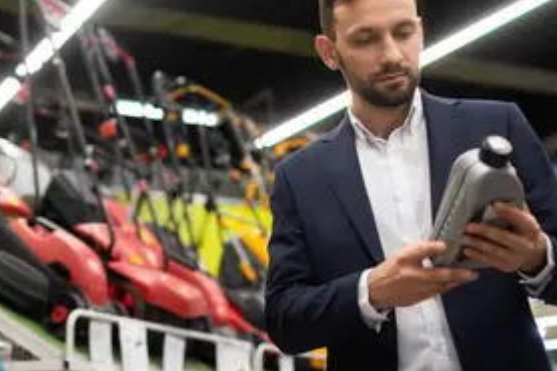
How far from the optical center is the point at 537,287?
142 centimetres

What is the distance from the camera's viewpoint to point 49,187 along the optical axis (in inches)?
161

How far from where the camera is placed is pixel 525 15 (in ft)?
28.3

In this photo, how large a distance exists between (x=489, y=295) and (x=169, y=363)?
1.79 m

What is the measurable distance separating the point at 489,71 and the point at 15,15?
4.23 meters

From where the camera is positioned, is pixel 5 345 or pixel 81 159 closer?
pixel 5 345

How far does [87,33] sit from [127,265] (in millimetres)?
1824

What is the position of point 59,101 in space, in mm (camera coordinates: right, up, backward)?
(-1040, 400, -4947)

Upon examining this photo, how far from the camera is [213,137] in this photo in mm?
7418

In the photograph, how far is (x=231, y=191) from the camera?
823 centimetres

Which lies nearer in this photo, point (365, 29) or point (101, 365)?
point (365, 29)

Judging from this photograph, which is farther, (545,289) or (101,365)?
(101,365)

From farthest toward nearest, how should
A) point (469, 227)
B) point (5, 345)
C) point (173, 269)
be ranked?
point (173, 269) > point (5, 345) > point (469, 227)

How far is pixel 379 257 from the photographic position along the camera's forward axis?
5.00 feet

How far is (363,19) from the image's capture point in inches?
59.8

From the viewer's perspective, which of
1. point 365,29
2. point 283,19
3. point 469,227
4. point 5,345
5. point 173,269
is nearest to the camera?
point 469,227

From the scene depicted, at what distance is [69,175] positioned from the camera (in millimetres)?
4432

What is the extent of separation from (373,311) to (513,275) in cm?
23

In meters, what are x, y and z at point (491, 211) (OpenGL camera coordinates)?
(0.24, -0.03, -1.21)

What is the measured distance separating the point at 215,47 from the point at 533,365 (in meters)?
9.29

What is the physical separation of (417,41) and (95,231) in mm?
2363

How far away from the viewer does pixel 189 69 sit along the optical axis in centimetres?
1088

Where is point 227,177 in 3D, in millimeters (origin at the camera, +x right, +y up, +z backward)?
(-337, 53, -6947)
